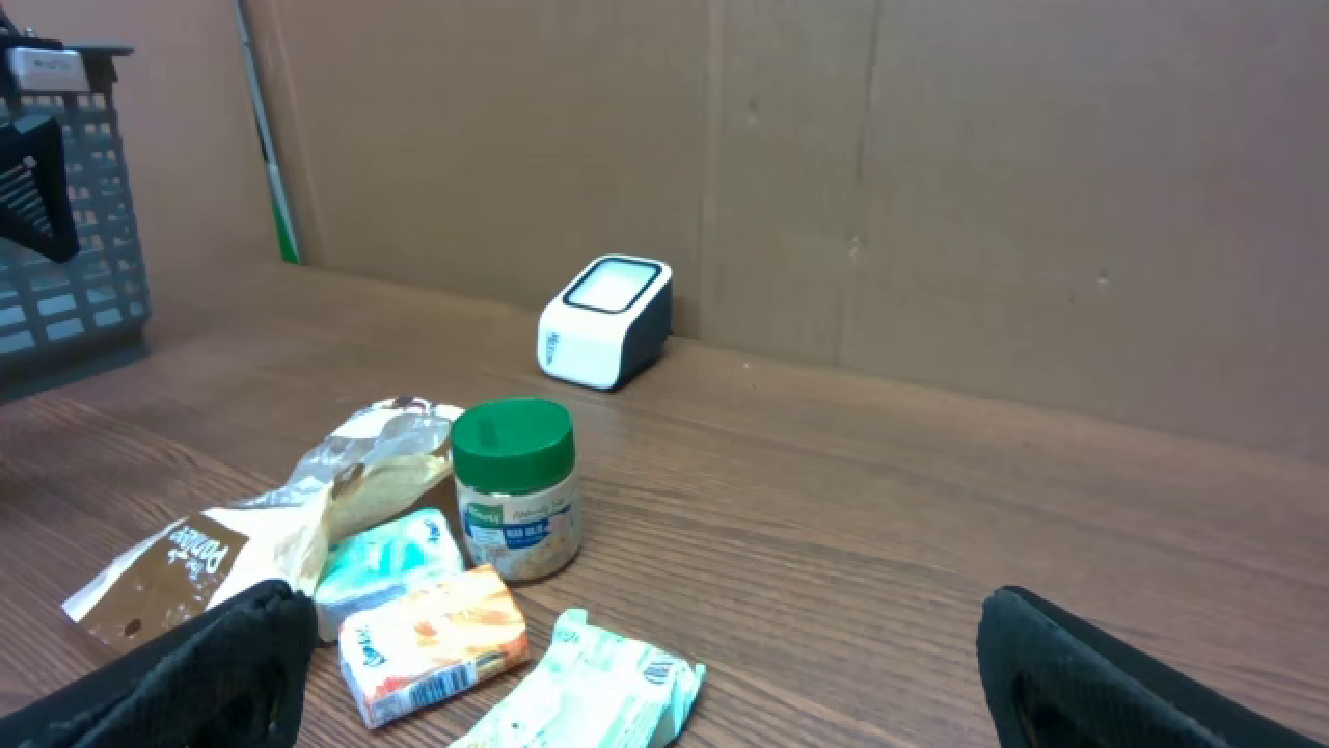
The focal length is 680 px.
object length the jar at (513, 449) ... 9.9 centimetres
